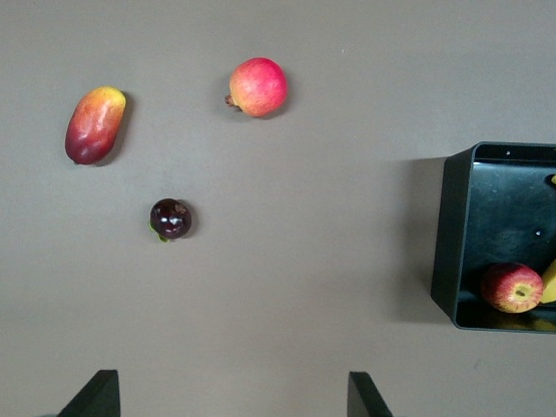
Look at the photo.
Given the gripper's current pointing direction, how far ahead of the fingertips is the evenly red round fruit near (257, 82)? ~36.4 centimeters
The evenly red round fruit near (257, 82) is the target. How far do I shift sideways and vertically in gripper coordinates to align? 1.0 centimeters right, then 24.3 centimeters up
